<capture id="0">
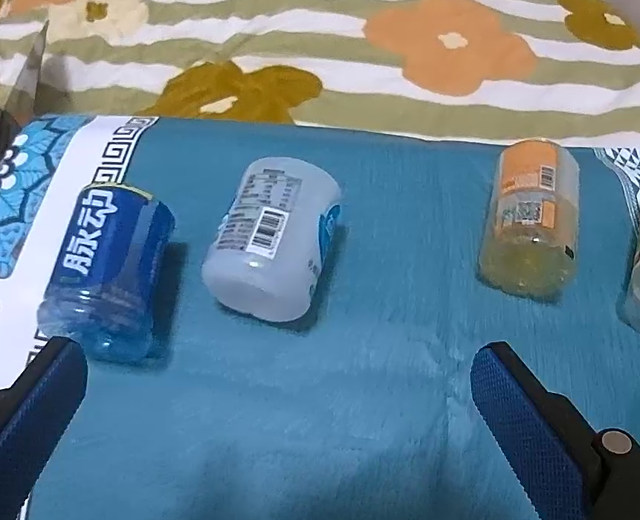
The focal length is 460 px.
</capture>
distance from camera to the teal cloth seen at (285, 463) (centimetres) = 22.3
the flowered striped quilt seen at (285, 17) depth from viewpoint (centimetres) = 69.3
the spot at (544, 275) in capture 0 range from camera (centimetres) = 24.3
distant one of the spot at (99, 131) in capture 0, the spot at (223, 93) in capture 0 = spot at (223, 93) in capture 0
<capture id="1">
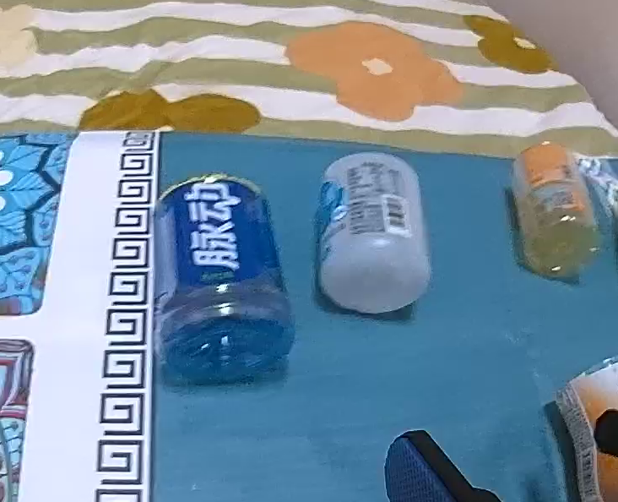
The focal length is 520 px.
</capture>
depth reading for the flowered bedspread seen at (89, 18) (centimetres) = 77.4
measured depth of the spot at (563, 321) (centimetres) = 33.1
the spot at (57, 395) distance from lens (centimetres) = 22.7
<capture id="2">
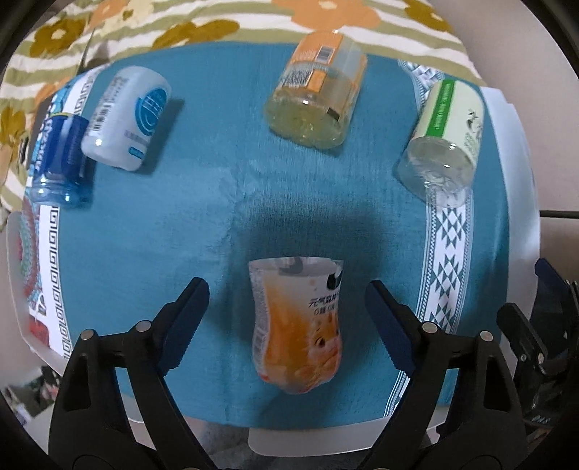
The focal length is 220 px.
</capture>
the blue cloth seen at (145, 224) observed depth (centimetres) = 16.1
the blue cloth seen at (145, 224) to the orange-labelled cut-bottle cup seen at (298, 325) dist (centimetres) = 14.6
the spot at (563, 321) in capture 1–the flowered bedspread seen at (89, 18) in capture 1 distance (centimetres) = 82.8
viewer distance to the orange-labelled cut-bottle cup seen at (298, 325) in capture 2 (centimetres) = 10.6
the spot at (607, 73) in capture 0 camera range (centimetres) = 62.8
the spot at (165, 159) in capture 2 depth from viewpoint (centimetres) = 16.4
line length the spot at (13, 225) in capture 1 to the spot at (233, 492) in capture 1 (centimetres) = 20.6
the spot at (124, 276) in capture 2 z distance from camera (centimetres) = 15.8
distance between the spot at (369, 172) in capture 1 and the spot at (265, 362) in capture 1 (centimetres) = 11.8
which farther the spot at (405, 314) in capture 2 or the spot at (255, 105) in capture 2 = spot at (255, 105) in capture 2
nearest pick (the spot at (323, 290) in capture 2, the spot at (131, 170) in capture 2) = spot at (323, 290) in capture 2
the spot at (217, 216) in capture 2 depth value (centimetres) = 16.4
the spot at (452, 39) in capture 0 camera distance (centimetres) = 67.0
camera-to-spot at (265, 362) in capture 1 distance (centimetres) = 24.9
